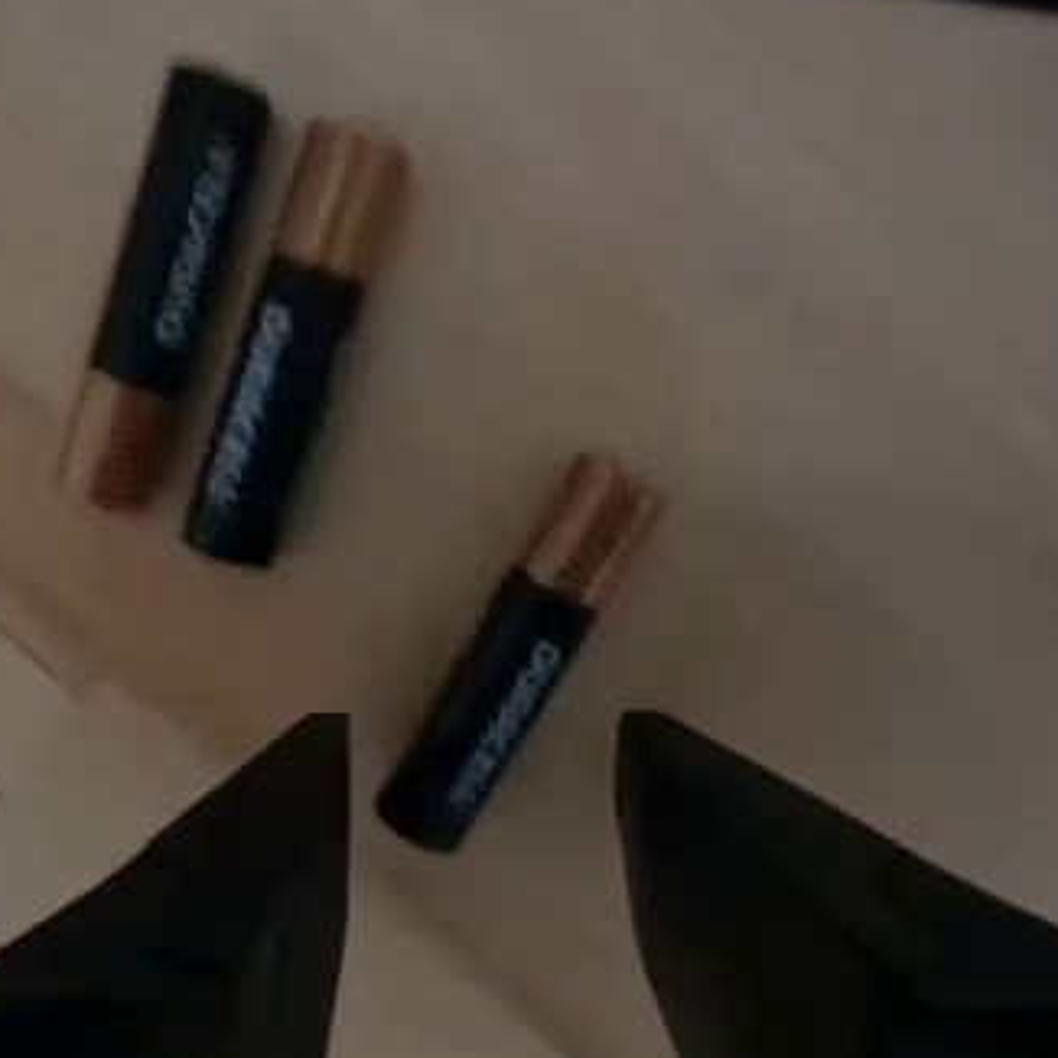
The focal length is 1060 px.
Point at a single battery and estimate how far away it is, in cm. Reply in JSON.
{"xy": [509, 649], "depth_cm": 10.1}
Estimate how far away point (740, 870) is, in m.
0.076
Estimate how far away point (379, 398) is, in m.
0.106
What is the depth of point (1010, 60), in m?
0.091
